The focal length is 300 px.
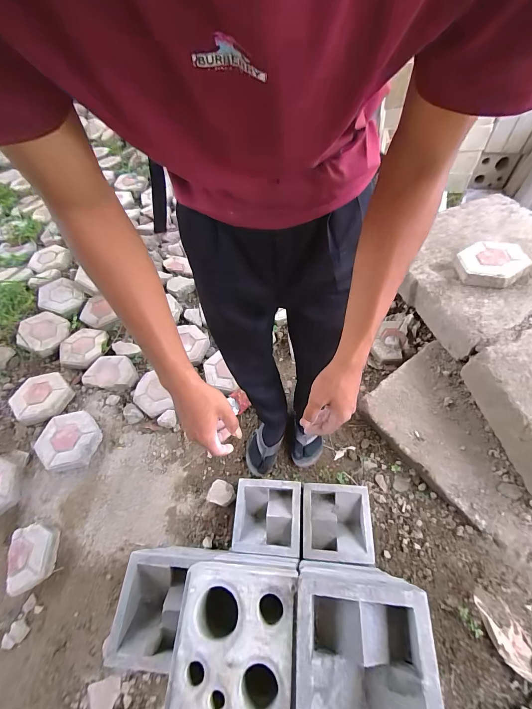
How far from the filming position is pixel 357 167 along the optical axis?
42.5 centimetres

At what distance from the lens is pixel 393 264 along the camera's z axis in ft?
1.18

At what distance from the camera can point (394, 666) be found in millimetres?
460

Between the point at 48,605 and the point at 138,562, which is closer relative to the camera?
the point at 138,562

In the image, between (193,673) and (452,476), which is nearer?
(193,673)

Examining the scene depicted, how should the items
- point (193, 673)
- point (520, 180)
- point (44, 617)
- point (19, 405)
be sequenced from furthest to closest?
point (520, 180) > point (19, 405) > point (44, 617) > point (193, 673)

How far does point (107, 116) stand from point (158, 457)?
109.2 centimetres

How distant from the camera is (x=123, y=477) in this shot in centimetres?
108.0

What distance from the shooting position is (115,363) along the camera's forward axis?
4.161 ft

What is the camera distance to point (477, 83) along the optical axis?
0.22 meters

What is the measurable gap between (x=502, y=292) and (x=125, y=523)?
150.4 cm

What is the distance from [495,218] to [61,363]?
197.3cm

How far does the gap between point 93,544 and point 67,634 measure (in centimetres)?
22.4

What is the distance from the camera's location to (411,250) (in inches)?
13.82

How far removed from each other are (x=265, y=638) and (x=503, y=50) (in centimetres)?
73.9

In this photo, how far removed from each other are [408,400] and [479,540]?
0.43 m

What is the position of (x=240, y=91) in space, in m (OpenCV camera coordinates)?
(-0.018, -0.183, 0.209)

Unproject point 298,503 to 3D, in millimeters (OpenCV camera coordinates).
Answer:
(100, 455, 915)

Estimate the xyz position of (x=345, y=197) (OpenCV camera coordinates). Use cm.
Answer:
(12.1, -23.8, 45.6)

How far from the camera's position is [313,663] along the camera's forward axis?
459 millimetres

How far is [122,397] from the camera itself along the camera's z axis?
124.4 cm

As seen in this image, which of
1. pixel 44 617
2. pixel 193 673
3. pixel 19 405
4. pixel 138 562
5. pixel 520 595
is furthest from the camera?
pixel 19 405

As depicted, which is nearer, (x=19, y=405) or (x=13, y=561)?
(x=13, y=561)
